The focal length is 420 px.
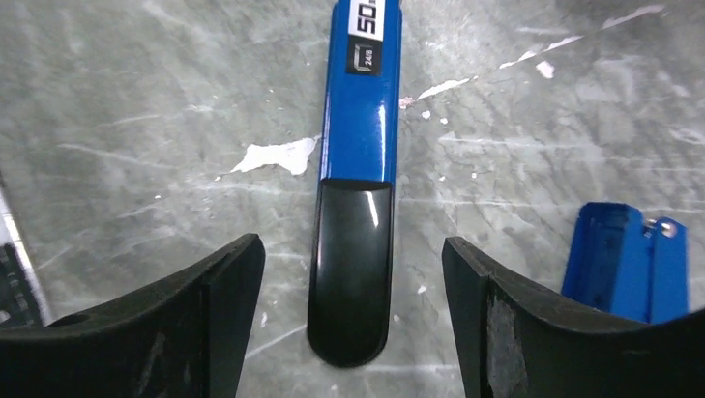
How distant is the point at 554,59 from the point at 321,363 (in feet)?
0.588

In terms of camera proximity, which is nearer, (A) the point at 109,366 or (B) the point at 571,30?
(A) the point at 109,366

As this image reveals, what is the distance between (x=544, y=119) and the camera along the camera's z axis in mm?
192

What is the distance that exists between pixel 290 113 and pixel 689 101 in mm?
188

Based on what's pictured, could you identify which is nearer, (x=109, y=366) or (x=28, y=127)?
(x=109, y=366)

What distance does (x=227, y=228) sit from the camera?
0.196m

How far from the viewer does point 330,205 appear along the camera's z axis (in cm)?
14.2

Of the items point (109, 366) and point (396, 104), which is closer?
point (109, 366)

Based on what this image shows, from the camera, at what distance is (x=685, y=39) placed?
190mm

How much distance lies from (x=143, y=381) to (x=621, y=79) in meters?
0.219

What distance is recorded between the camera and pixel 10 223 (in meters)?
0.197

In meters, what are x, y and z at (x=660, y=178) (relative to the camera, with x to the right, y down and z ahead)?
(0.146, -0.010, 0.192)

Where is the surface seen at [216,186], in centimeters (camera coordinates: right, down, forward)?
(-6.3, -0.6, 19.6)

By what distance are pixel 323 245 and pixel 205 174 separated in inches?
3.32

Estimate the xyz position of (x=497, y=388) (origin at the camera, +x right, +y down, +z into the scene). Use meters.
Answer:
(0.031, 0.041, 0.089)

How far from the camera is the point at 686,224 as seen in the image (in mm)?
192

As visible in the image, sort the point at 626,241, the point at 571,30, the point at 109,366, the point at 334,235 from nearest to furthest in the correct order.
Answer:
the point at 109,366 → the point at 334,235 → the point at 626,241 → the point at 571,30

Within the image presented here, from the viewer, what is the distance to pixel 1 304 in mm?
198

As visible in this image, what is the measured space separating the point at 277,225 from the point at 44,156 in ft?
0.368

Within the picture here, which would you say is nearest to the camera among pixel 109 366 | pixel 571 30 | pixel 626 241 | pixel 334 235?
pixel 109 366

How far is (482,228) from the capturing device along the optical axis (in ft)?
0.635

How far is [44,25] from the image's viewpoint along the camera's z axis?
196 mm

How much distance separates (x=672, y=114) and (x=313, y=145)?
170 millimetres
